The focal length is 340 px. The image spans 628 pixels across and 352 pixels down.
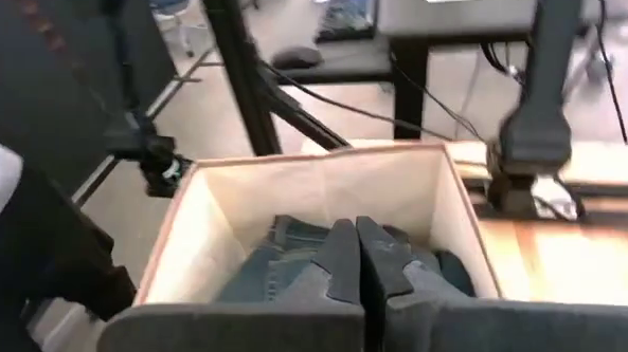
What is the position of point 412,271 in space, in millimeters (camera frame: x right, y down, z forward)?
(20, 20, 70)

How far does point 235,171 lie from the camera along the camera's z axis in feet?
1.188

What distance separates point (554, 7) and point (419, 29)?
289 mm

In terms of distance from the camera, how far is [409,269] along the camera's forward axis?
0.230 ft

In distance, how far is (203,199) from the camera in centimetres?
37.1

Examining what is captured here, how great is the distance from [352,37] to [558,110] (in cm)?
49.2

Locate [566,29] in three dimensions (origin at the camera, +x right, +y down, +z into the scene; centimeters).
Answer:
(27.6, -16.1, 37.1)

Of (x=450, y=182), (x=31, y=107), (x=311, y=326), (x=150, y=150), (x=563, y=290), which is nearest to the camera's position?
(x=311, y=326)

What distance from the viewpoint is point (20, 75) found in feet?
5.432

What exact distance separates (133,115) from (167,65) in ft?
7.268

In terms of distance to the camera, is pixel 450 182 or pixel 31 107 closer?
pixel 450 182

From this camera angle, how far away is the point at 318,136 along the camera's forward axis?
0.413 metres

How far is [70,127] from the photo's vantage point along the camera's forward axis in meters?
1.915

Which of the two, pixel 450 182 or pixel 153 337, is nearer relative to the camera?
pixel 153 337

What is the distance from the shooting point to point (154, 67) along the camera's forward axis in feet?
7.818

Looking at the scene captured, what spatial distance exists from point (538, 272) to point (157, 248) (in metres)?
0.447

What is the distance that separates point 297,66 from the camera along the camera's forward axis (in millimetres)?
699

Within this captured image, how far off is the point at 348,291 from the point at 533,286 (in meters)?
0.458

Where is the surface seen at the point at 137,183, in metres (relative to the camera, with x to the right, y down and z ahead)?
(-1.031, 0.043, 1.970)

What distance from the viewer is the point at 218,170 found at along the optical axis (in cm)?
36.4

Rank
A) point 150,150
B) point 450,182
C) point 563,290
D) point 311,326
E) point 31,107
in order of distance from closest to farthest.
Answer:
1. point 311,326
2. point 450,182
3. point 563,290
4. point 150,150
5. point 31,107

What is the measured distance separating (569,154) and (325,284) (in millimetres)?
455

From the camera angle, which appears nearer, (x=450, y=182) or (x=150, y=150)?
(x=450, y=182)
